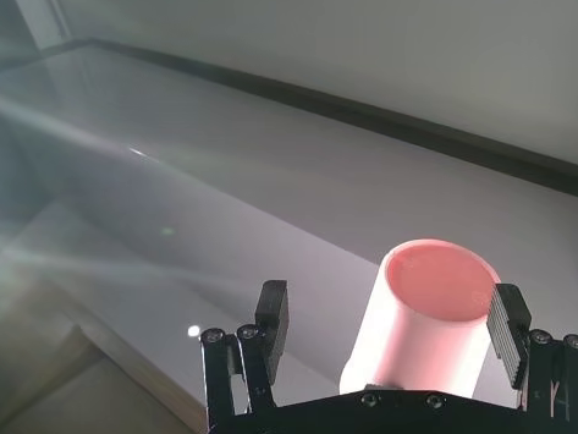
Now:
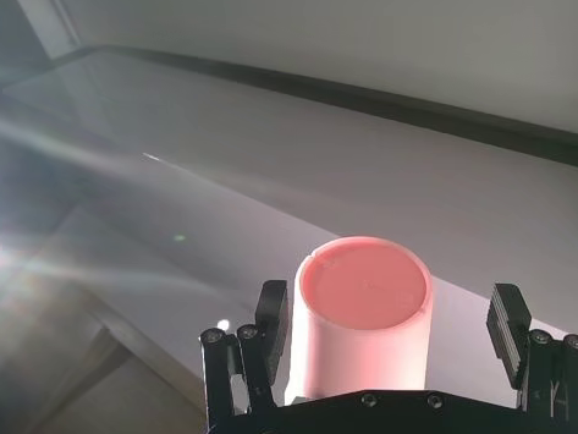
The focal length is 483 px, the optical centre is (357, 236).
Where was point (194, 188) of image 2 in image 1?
[187, 190]
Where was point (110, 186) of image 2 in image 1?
[95, 182]
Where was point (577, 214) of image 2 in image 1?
[565, 237]
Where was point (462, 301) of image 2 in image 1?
hidden
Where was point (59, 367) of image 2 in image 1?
[26, 365]
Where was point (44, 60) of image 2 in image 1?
[33, 50]
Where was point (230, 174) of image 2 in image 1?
[226, 177]
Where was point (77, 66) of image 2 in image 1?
[67, 59]
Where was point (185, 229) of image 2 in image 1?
[171, 230]
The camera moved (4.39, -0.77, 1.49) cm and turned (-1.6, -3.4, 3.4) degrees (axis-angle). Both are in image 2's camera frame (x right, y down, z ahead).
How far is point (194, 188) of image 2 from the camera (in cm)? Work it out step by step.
In image 1: (187, 190)
Lens distortion: small
With the camera's turn undone = (187, 190) rotated by (1.6, 3.4, -3.4) degrees = (215, 187)
Parallax in x = 215 − 194 = 21 px
Pixels from centre = 215 − 357 = -142 px
Depth = (focal length × move right − pixels from centre × move ahead) ÷ parallax = (483 × 4.39 − (-142) × 1.49) ÷ 21 = (2120.37 − (-211.58)) ÷ 21 = 2331.95 ÷ 21 = 111.0 cm
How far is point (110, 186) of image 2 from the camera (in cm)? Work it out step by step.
In image 1: (95, 182)
Lens distortion: small
With the camera's turn undone = (95, 182) rotated by (1.6, 3.4, -3.4) degrees = (127, 185)
Parallax in x = 127 − 110 = 17 px
Pixels from centre = 127 − 357 = -230 px
Depth = (focal length × move right − pixels from centre × move ahead) ÷ parallax = (483 × 4.39 − (-230) × 1.49) ÷ 17 = (2120.37 − (-342.7)) ÷ 17 = 2463.07 ÷ 17 = 144.9 cm
